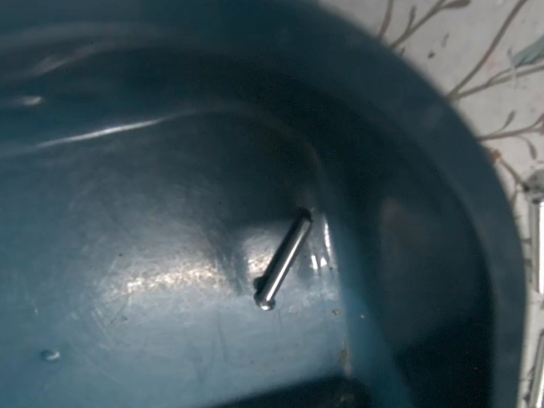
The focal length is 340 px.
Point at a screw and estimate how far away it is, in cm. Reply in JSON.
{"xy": [287, 253], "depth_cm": 11.4}
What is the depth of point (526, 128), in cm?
10.8
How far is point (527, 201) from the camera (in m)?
0.120
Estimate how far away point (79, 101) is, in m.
0.088
